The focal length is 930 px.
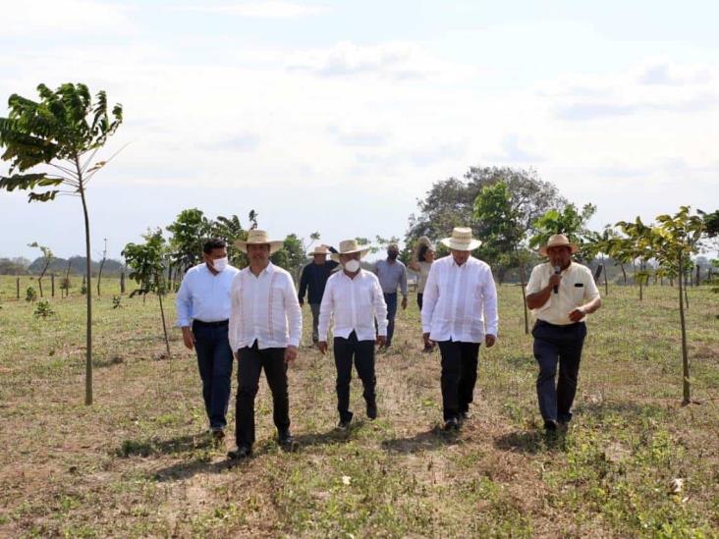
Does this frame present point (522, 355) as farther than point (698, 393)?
Yes

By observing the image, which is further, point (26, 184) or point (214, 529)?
point (26, 184)

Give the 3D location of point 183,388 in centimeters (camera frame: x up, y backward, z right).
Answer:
(-173, -1352, -256)

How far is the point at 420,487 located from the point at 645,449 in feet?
8.61

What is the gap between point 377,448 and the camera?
8.93 meters

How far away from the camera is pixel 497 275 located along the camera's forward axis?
7138cm

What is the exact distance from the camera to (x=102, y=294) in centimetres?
5888

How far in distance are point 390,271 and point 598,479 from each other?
10.1 m

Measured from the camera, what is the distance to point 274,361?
29.3 feet

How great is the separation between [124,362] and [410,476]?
11.0 m

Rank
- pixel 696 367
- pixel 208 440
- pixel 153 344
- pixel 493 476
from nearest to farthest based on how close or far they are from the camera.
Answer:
pixel 493 476 → pixel 208 440 → pixel 696 367 → pixel 153 344

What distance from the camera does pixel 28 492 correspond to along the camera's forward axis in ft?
24.9

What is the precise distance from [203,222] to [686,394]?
42.1 ft

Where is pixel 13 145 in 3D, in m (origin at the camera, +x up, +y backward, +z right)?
(1.55, -11.66, -4.34)

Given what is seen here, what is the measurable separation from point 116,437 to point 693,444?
19.6 feet

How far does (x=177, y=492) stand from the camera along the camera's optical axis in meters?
7.43

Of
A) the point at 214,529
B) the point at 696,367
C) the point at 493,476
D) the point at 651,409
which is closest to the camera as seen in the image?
the point at 214,529

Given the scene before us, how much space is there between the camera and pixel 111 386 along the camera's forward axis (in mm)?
14258

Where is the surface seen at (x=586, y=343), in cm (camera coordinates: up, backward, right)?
(-158, -1992, 487)

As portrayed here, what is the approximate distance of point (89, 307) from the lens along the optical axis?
1212cm

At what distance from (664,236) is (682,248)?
0.38 m

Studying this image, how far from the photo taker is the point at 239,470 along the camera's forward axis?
26.6ft

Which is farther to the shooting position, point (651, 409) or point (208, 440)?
point (651, 409)
